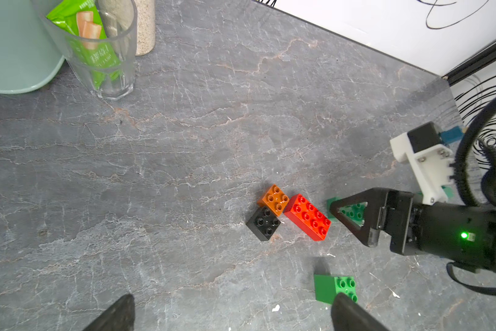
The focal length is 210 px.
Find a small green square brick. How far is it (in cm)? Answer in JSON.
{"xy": [330, 286], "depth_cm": 26.4}
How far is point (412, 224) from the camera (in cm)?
23.1
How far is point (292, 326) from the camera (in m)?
0.26
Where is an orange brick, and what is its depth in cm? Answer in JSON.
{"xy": [275, 200], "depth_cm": 28.4}
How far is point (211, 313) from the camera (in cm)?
23.7
